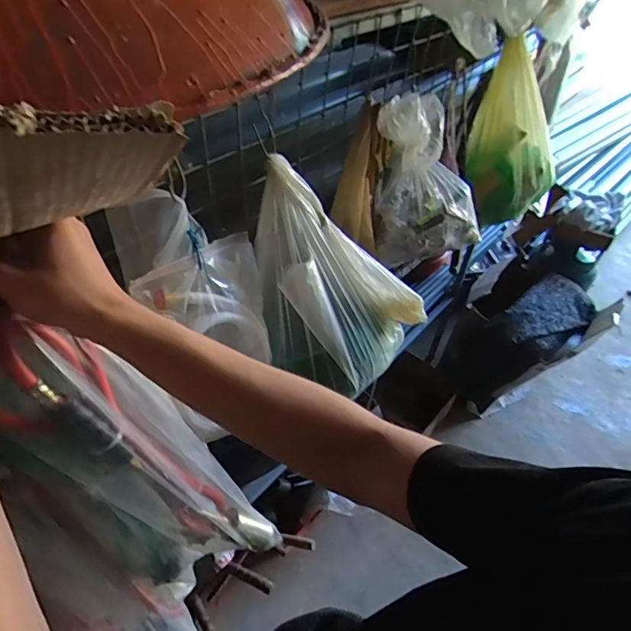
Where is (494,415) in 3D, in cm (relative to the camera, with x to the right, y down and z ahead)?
(76.9, 43.1, 191.3)

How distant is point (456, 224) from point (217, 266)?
48.6cm

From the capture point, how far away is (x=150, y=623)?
69.6 centimetres

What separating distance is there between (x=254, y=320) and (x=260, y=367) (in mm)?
214

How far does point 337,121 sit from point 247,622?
1.441 m

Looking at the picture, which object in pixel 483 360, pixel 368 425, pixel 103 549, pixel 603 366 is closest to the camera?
pixel 368 425

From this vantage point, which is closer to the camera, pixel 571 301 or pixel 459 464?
pixel 459 464

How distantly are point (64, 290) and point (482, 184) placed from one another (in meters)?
0.995

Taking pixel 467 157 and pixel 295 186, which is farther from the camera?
pixel 467 157

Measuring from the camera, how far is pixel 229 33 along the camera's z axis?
1.089ft

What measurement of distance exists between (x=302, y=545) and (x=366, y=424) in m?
1.093

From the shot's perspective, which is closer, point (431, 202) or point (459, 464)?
point (459, 464)

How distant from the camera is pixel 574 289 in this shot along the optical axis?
5.950 ft

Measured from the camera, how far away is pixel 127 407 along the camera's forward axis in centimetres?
45.7

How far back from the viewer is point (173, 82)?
291 mm

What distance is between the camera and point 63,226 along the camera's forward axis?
1.116 feet

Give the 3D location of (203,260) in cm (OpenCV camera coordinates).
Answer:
(-13.1, -6.4, 52.3)

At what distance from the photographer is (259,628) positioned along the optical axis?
1364 mm

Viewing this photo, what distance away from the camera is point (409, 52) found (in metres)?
0.722

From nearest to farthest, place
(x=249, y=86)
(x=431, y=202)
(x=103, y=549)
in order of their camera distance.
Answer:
(x=249, y=86) < (x=103, y=549) < (x=431, y=202)

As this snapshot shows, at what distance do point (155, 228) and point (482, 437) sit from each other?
1761 mm

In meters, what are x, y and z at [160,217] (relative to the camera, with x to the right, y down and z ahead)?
(-0.169, -0.106, 0.483)

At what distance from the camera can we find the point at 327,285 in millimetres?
610
